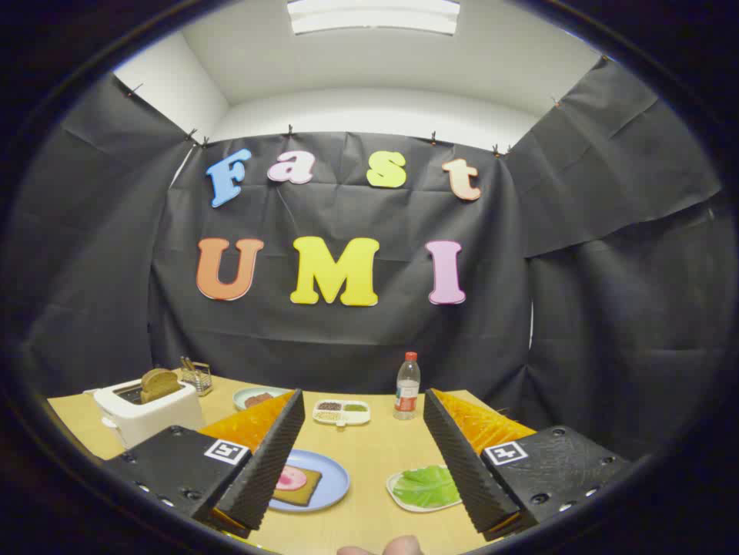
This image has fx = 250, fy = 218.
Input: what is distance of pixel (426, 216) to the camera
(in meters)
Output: Measured from the camera, pixel (426, 216) is 1.086 meters away.
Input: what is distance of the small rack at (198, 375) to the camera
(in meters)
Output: Measured from the camera, the small rack at (198, 375) is 0.583 meters away.
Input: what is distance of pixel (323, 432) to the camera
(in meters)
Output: Measured from the camera, pixel (323, 432) is 0.486 meters away.
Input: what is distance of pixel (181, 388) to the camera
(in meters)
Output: Measured from the camera, pixel (181, 388) is 0.326 meters away.
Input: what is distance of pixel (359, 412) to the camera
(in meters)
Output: Measured from the camera, pixel (359, 412) is 0.604 meters away.
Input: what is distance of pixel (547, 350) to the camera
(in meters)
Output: Measured from the camera, pixel (547, 350) is 0.808 meters away.
